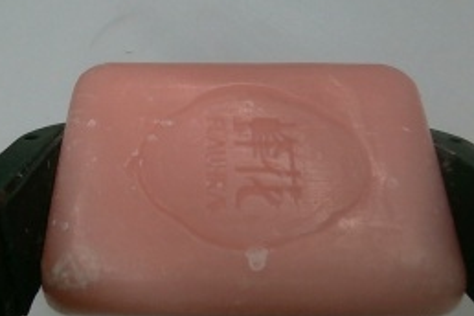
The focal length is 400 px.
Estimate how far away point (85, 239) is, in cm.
7.1
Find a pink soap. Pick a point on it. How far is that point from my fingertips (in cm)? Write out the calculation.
Where the fingertips would meet: at (234, 155), depth ~ 11.2 cm
Pink soap: at (250, 203), depth ~ 7.2 cm
Ahead = object depth - fingertip depth = 7.2 - 11.2 = -4.0 cm
Right of the fingertips ~ 0.0 cm
Down from the fingertips ~ 0.6 cm
Distance = sqrt(ahead**2 + right**2 + down**2) = sqrt((-4.0)**2 + 0.0**2 + 0.6**2) = 4.0 cm
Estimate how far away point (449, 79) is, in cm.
14.9
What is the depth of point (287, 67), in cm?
8.7
